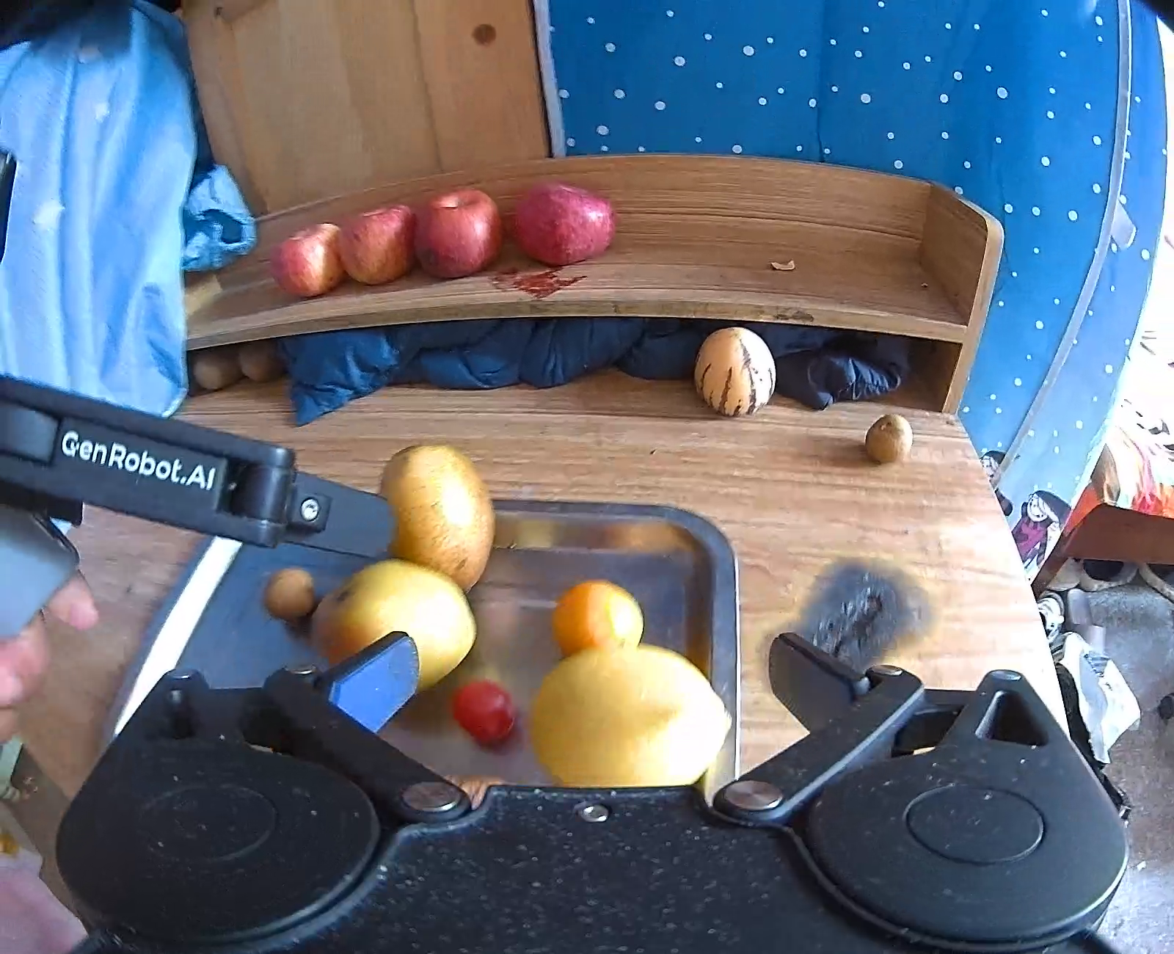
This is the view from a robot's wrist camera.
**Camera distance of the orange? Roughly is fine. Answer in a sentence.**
The depth of the orange is 203 mm.

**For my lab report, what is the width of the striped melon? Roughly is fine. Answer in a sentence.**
The physical width of the striped melon comes out to 49 mm.

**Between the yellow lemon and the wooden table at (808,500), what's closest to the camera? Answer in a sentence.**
Between the yellow lemon and the wooden table, the one that comes first in depth is the yellow lemon.

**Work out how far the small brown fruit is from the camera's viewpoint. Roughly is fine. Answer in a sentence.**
The camera sees the small brown fruit at a depth of 236 mm.

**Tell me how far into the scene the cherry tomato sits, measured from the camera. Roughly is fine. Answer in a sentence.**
The z-distance from the camera to the cherry tomato is 193 mm.

